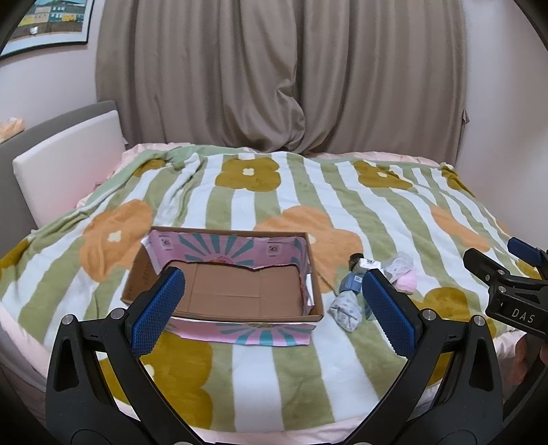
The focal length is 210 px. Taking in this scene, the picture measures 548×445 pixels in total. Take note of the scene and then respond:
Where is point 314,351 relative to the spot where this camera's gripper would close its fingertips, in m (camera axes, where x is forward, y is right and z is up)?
(0.164, 0.068, -0.203)

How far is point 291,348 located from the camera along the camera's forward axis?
301mm

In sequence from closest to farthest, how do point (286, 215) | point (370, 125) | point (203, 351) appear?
point (203, 351) → point (286, 215) → point (370, 125)

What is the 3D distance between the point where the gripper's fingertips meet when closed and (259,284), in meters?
0.30

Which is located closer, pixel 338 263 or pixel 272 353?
pixel 272 353

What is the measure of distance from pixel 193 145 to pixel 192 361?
91.5 cm

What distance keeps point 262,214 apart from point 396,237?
38.0 cm

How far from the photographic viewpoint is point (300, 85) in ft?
2.89

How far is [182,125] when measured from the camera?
0.97 metres

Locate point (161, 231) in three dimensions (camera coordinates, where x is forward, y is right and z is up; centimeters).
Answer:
(38.0, -22.7, -4.2)

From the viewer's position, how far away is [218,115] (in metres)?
0.99

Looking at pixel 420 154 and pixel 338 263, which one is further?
pixel 420 154

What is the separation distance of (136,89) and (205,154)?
2.023 feet

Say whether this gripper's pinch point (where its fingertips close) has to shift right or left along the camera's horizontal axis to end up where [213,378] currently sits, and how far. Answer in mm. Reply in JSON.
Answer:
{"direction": "left", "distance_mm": 96}

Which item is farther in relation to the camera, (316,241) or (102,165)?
(102,165)

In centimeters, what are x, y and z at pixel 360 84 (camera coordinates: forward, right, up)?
(88.7, 44.4, 65.7)

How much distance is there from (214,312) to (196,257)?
0.12 metres

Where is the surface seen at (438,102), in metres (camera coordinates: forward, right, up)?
(0.854, 0.995, 0.656)

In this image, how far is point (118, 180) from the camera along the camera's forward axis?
0.58 meters

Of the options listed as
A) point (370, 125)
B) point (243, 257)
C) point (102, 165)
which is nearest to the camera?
point (243, 257)

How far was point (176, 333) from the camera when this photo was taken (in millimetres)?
301

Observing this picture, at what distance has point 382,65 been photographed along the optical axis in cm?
81.8

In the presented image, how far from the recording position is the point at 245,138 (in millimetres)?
1013

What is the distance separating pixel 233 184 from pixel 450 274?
74.5cm

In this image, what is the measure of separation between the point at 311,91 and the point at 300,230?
2.293ft

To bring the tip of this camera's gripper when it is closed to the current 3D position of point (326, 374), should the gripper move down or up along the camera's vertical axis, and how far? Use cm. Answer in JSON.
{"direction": "down", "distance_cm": 22.9}

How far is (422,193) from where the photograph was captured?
661mm
